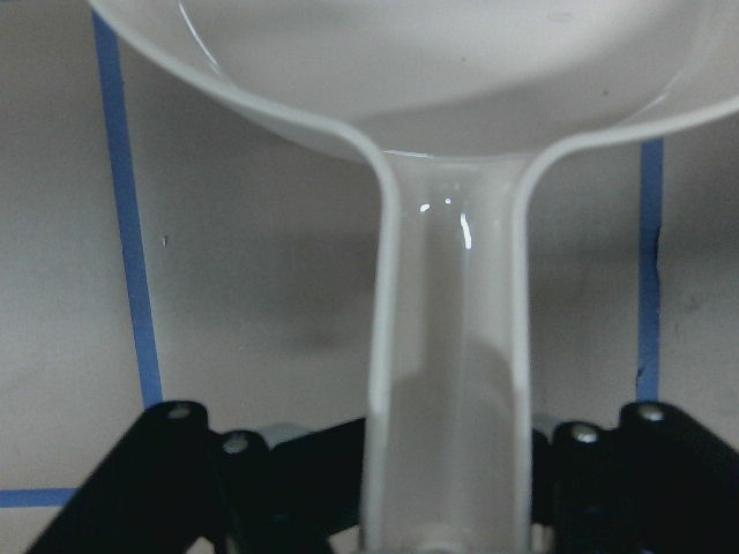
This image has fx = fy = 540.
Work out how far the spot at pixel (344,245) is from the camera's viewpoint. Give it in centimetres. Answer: Around 25.2 cm
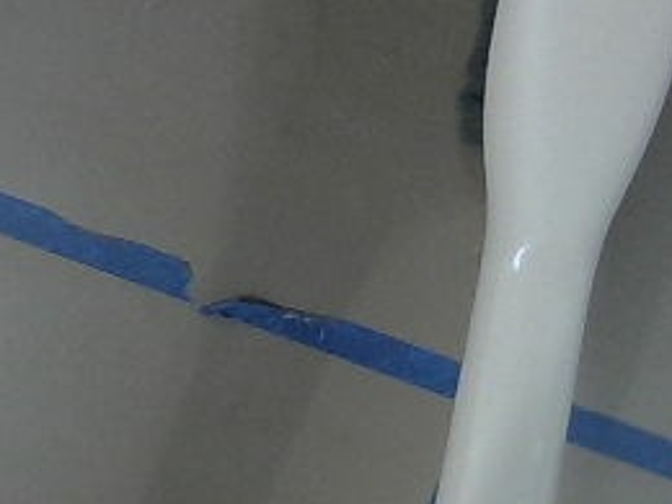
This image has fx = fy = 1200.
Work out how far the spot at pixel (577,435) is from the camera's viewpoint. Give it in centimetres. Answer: Around 30.9 cm
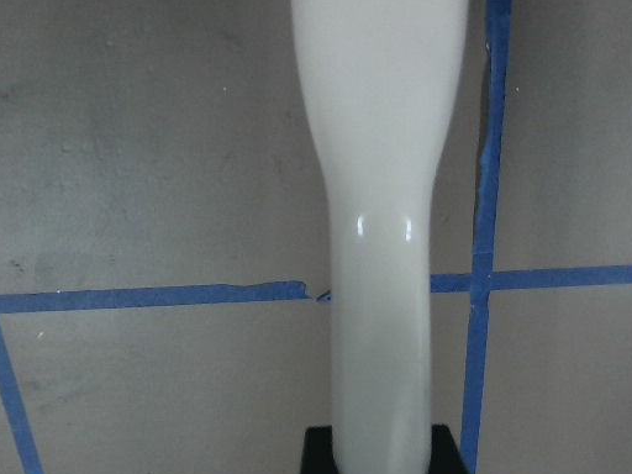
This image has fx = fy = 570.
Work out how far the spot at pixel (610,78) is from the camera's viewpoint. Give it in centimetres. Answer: Around 23.5 cm
